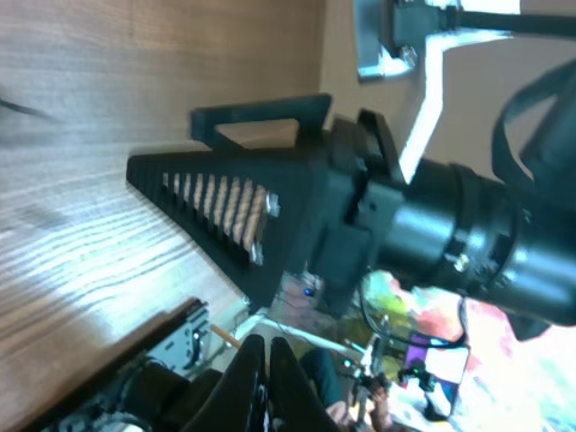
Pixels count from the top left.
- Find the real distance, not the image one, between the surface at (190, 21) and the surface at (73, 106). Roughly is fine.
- 18 centimetres
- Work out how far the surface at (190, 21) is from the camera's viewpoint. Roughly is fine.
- 44 centimetres
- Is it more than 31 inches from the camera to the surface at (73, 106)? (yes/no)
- no
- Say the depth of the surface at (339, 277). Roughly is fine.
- 15 centimetres
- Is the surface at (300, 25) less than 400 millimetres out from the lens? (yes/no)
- no
